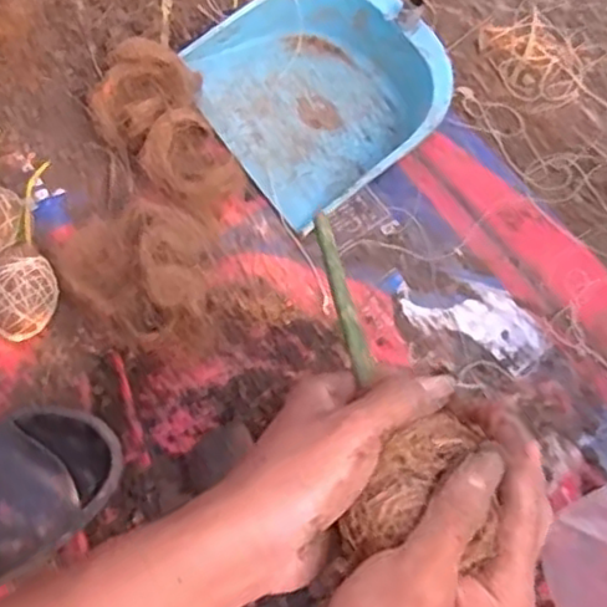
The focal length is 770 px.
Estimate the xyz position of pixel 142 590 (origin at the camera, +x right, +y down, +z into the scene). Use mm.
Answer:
(-69, 117, 342)

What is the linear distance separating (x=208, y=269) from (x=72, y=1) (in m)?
0.336

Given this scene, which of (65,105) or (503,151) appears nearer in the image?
(65,105)

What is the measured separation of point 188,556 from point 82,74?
0.616 meters

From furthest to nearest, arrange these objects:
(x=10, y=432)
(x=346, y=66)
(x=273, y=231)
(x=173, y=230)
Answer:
(x=346, y=66) → (x=273, y=231) → (x=173, y=230) → (x=10, y=432)

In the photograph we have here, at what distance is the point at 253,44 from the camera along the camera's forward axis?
85.9 cm

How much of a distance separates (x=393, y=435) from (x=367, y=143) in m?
0.563

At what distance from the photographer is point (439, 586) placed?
1.073ft

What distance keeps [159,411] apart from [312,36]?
0.476 metres

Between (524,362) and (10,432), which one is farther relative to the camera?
(524,362)

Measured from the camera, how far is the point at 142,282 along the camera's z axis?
28.35 inches

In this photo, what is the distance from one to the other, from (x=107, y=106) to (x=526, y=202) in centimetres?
46.5

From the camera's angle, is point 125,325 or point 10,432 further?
point 125,325

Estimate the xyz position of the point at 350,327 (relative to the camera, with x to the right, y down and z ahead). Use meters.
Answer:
(0.021, 0.010, 0.389)

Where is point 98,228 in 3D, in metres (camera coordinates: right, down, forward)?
(-0.196, -0.071, 0.718)

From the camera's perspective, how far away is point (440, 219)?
867mm

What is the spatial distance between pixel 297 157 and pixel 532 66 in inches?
13.84

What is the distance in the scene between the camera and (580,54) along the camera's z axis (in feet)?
3.288

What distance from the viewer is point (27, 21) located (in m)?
0.775

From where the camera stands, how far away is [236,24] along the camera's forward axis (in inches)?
32.69

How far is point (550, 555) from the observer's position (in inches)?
29.15

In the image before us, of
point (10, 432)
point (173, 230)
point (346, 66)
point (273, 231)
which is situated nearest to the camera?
point (10, 432)

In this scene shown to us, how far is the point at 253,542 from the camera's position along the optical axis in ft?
1.120
